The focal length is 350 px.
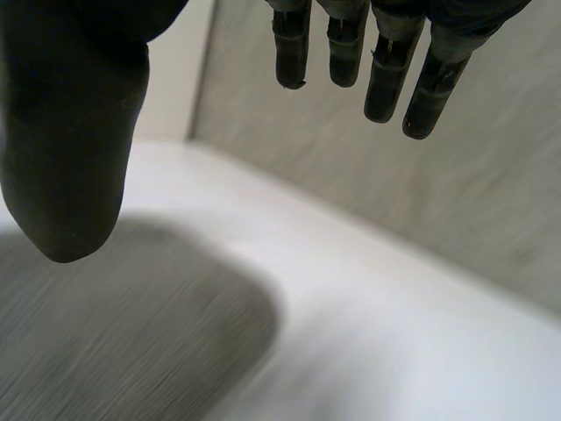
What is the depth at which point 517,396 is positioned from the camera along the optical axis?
335 millimetres

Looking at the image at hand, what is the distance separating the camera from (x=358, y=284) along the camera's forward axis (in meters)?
0.441

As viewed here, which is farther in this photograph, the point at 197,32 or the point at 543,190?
the point at 197,32

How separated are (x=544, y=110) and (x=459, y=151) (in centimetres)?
12.0

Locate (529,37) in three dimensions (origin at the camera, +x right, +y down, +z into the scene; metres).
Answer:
(0.357, -0.242, 0.486)

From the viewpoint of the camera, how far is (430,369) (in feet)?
1.105

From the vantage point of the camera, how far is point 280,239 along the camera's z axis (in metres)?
0.510

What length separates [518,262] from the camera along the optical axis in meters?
0.525

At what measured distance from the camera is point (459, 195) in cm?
56.3

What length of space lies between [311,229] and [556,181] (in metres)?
0.359

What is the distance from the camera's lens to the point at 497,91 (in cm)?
51.5

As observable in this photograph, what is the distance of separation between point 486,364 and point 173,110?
79.9 cm

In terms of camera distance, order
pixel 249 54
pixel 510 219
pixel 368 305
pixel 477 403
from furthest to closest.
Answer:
1. pixel 249 54
2. pixel 510 219
3. pixel 368 305
4. pixel 477 403

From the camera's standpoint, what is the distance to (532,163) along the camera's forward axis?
0.500 meters

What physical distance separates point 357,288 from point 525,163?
1.056 feet

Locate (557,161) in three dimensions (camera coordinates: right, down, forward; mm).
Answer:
(396, -65, 483)

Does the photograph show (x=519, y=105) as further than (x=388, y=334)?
Yes

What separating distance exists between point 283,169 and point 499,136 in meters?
0.408

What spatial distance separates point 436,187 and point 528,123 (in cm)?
15.5

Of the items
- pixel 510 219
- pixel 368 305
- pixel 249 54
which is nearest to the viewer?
pixel 368 305

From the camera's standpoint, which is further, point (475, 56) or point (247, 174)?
point (247, 174)

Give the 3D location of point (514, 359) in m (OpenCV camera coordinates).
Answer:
(0.270, 0.173, 0.389)

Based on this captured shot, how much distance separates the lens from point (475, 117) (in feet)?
1.760
